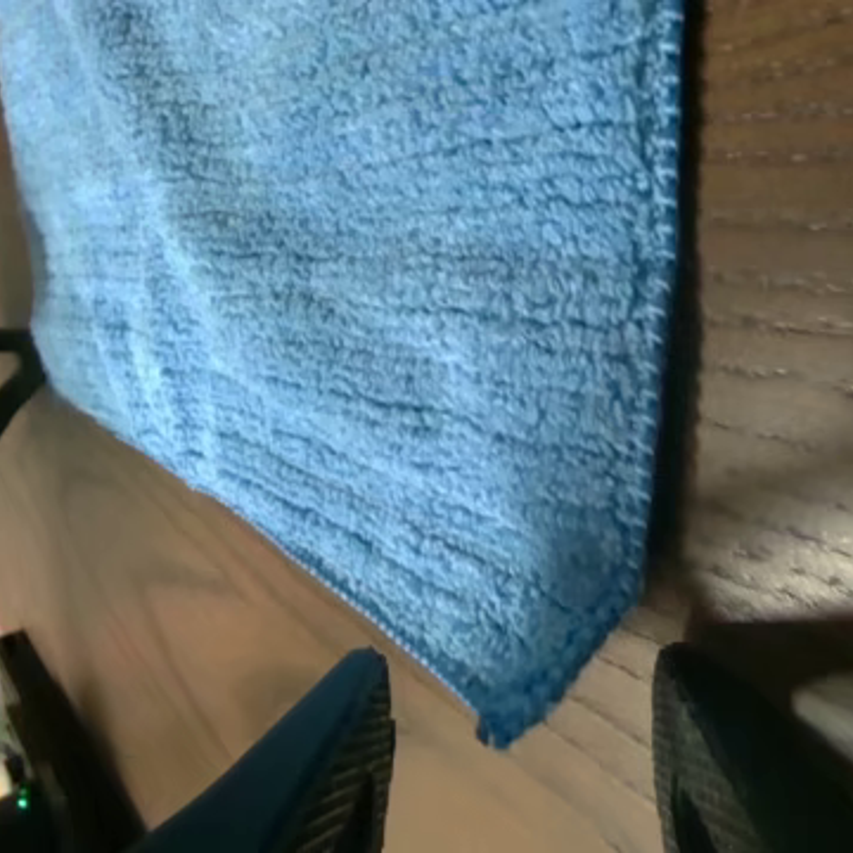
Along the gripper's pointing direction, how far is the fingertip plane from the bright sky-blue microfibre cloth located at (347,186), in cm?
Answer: I'd say 5.5 cm.
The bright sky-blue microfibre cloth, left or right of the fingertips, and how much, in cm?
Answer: Approximately 2.7 cm left.
